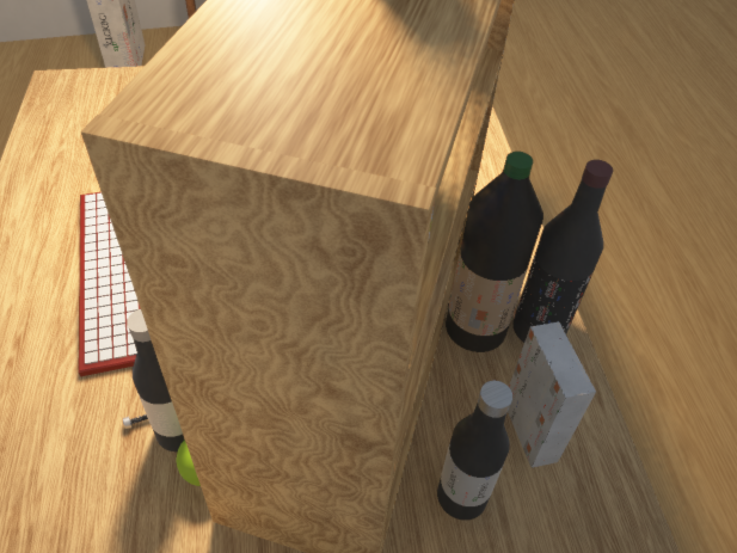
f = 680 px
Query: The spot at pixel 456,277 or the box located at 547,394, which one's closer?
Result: The box located at 547,394 is closest.
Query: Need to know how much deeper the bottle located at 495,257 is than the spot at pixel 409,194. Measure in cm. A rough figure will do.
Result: Estimated 47 centimeters.
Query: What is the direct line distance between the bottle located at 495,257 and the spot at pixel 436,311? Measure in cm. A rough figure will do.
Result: roughly 11 centimeters
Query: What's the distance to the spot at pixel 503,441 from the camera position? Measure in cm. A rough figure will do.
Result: Approximately 69 centimeters.
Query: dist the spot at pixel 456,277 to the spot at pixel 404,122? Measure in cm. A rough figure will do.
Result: I'd say 53 centimeters.
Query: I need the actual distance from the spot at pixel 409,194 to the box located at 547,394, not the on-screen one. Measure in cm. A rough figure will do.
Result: About 49 centimeters, straight-line.
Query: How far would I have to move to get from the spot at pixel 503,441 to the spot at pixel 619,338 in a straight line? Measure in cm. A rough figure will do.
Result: About 137 centimeters.
